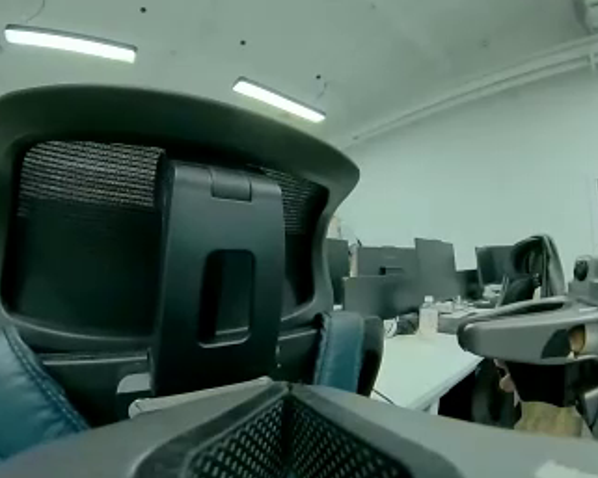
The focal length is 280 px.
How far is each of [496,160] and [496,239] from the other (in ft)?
2.70

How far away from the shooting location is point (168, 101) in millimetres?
127

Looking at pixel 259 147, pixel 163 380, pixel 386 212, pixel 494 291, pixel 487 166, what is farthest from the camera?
pixel 386 212

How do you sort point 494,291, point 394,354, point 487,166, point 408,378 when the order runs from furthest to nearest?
point 487,166
point 494,291
point 394,354
point 408,378

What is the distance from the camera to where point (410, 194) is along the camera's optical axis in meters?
3.32

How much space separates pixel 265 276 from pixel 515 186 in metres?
3.25

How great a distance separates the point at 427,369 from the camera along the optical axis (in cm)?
73.1

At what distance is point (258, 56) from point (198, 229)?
3.34m

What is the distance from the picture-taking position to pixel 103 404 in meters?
0.13

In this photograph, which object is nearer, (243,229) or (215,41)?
(243,229)

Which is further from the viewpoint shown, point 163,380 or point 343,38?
point 343,38

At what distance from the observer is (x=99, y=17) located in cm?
190.1

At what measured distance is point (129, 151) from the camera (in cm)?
15.0

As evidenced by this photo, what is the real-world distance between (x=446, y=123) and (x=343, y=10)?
1.71 metres

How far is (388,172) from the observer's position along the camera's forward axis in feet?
11.70

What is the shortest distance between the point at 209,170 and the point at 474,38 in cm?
345.9

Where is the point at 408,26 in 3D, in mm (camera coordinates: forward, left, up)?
(2319, -1086, 2084)

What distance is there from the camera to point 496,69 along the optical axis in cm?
261.4

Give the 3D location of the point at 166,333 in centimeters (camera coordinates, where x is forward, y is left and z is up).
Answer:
(12.6, 6.6, -4.7)

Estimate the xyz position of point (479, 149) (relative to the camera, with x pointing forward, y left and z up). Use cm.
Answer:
(274.3, -197.2, 99.0)

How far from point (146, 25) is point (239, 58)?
3.375 ft

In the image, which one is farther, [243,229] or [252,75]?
[252,75]

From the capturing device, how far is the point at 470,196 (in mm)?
2811
